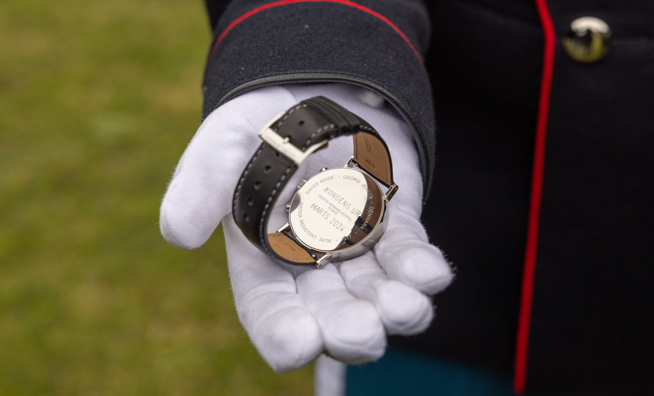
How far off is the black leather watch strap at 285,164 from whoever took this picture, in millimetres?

~346 mm

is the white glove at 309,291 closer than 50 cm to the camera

Yes

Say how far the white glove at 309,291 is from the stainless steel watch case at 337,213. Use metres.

~0.067 m

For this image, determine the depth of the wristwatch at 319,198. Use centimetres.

~39.8 cm

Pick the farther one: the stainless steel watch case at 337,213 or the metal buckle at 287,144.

The stainless steel watch case

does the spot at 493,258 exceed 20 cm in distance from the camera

Yes

